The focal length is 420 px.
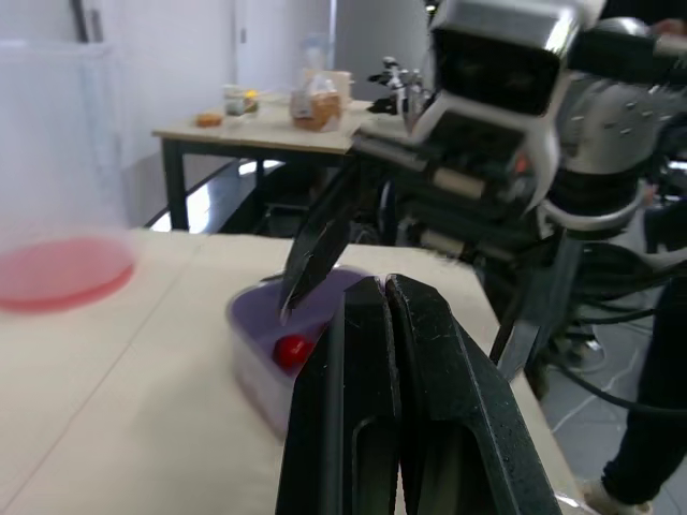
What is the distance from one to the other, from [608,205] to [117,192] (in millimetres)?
500

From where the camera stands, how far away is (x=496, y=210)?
0.156 m

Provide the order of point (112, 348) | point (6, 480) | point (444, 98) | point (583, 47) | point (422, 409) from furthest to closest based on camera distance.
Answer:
point (112, 348), point (6, 480), point (444, 98), point (583, 47), point (422, 409)

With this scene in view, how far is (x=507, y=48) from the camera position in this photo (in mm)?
126

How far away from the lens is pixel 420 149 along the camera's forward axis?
157mm

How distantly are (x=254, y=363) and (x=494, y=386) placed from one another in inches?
10.07

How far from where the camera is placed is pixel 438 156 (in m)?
0.154

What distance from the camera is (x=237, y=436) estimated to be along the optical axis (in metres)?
0.318

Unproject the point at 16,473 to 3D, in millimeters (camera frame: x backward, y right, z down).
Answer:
(-284, -224, 142)

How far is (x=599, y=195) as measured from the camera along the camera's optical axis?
0.264 meters

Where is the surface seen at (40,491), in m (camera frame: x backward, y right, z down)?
(-0.274, -0.201, 0.149)

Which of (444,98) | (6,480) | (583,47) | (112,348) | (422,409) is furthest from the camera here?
(112,348)

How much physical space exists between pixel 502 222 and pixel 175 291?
0.434 m

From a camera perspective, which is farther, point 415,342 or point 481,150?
point 481,150

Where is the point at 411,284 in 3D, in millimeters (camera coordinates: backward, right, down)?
(-84, 13, 4)

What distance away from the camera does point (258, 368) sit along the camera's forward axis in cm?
29.6

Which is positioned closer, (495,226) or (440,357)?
(440,357)

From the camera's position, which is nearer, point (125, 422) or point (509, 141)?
point (509, 141)

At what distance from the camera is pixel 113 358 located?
0.390m

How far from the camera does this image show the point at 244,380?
338 mm

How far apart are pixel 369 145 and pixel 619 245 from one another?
0.789 feet

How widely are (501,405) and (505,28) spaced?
0.365 feet

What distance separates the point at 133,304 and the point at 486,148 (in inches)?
17.31
